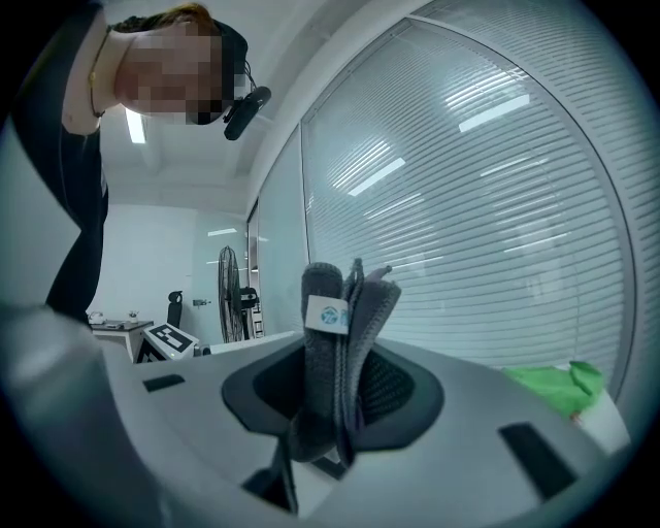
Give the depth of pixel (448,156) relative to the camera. 12.3 inches
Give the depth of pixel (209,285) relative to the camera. 63.5 inches
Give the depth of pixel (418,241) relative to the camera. 15.8 inches
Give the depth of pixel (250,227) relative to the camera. 85.2 inches
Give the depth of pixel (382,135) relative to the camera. 18.3 inches
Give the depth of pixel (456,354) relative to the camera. 12.2 inches
